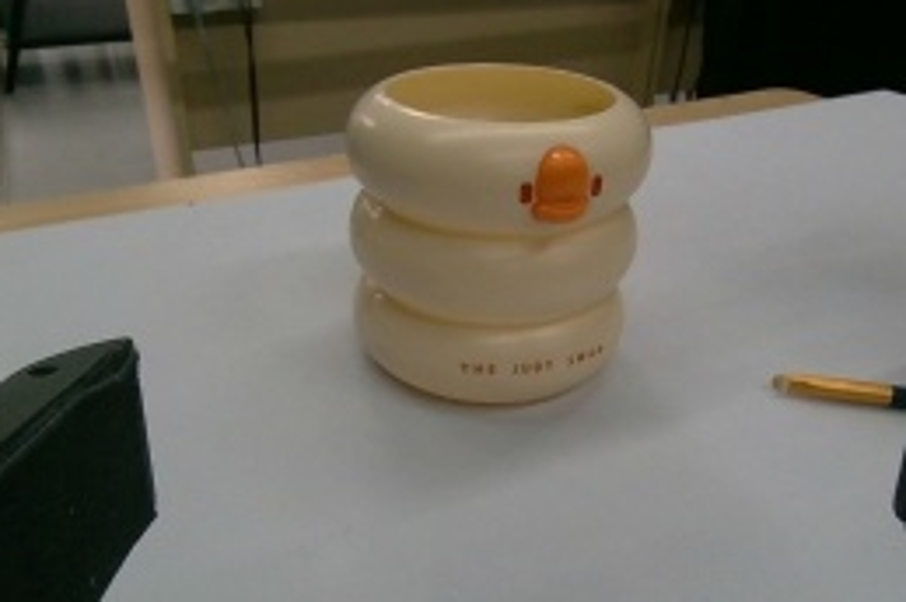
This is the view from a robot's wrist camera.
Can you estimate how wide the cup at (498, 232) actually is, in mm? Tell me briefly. The real width of the cup at (498, 232) is roughly 96 millimetres.
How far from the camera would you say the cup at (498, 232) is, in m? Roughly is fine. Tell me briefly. From where the picture was taken, the cup at (498, 232) is about 0.23 metres away.
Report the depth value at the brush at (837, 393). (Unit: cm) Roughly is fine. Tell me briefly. The depth of the brush at (837, 393) is 27 centimetres.
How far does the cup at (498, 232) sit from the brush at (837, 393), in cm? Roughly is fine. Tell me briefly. The distance of the brush at (837, 393) from the cup at (498, 232) is about 14 centimetres.
